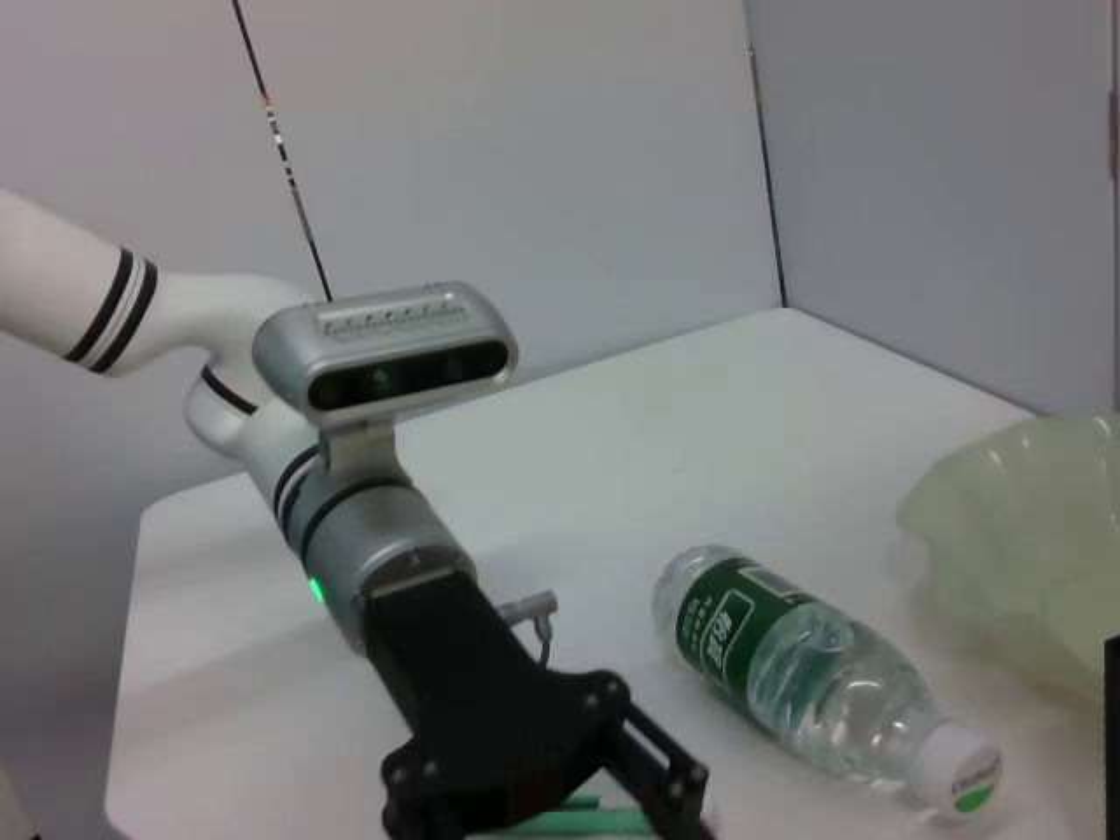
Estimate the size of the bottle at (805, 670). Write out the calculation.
Physical span ~ 17.6 cm
Edge pixels: (665, 570), (986, 801)
Span in pixels = sqrt((986 - 665)**2 + (801 - 570)**2) = 395 px
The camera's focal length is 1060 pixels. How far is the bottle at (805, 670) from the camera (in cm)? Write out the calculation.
Distance = focal length * physical span / span in pixels = 1060 * 17.6 / 395 = 47.2 cm
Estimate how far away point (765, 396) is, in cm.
82.0
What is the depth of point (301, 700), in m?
0.574
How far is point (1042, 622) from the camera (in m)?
0.420
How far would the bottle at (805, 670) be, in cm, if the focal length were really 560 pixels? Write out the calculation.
Distance = focal length * physical span / span in pixels = 560 * 17.6 / 395 = 25.0 cm
